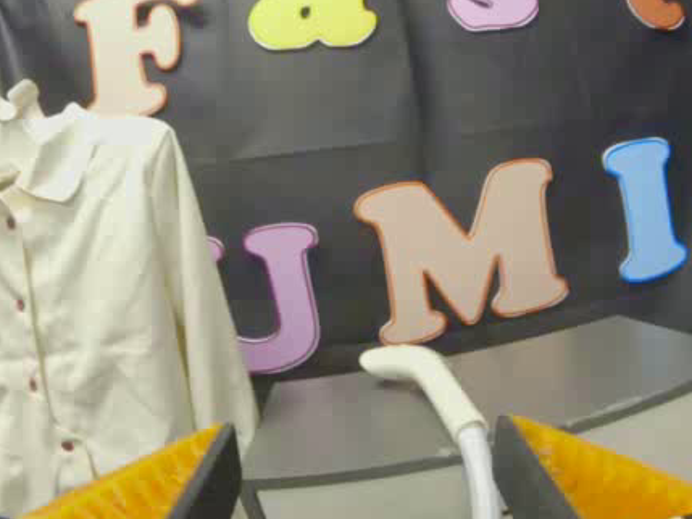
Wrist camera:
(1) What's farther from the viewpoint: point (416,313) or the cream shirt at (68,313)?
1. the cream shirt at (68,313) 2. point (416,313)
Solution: 2. point (416,313)
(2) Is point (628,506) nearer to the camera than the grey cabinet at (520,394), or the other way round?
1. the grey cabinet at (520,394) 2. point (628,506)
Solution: 2. point (628,506)
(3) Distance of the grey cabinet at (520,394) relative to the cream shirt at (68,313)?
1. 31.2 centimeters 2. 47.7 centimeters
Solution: 2. 47.7 centimeters
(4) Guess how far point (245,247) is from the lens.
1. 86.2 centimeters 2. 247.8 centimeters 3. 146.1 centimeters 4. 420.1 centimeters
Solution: 1. 86.2 centimeters
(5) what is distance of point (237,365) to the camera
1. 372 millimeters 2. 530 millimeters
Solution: 2. 530 millimeters
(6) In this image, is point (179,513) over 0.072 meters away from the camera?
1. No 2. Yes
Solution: 2. Yes
